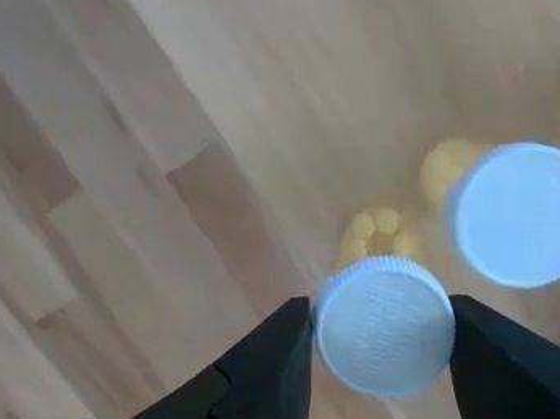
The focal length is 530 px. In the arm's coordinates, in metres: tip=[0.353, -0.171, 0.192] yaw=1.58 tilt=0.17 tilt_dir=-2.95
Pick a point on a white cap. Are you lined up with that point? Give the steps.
White cap: at (386, 324)
Where the gripper would land: (389, 317)
Gap right in the picture: about -0.002 m
Gap up in the picture: about 0.003 m
Picture right, in the arm's axes = (cos(yaw), sin(yaw)) = (cos(1.58), sin(1.58)) = (-0.009, 1.000)
Picture up, in the arm's axes = (-sin(yaw), cos(yaw)) = (-1.000, -0.009)
Move = gap right * picture right + gap up * picture up = -0.002 * (-0.009, 1.000) + 0.003 * (-1.000, -0.009) = (-0.003, -0.002) m
Goal = tip + move = (0.353, -0.171) + (-0.003, -0.002) = (0.350, -0.173) m
Length of the move = sqrt((-0.003)^2 + (-0.002)^2) = 0.004 m
Lined up (within 0.02 m)? 0.004 < 0.02, so yes
